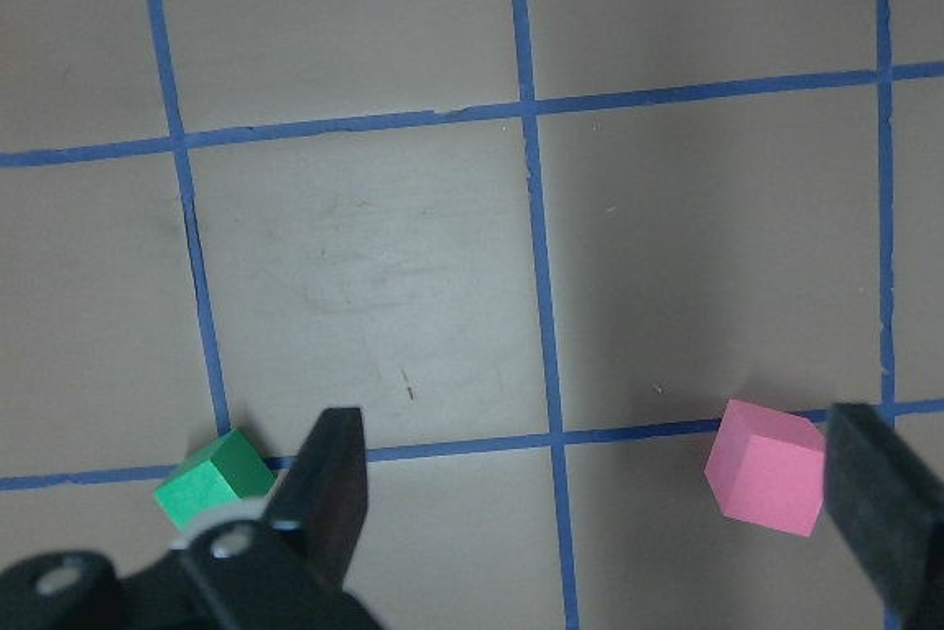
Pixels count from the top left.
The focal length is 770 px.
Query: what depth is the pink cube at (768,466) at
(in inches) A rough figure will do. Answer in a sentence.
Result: The pink cube at (768,466) is at a depth of 19 inches.
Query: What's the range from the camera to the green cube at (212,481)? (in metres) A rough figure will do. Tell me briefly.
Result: The depth of the green cube at (212,481) is 0.51 metres.
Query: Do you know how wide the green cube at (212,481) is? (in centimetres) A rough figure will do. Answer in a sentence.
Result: A grasp on the green cube at (212,481) requires a jaw opening of about 4 centimetres.
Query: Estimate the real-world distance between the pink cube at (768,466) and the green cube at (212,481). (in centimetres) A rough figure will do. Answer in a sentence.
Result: Measured in 3D, the distance from the pink cube at (768,466) to the green cube at (212,481) is 36 centimetres.
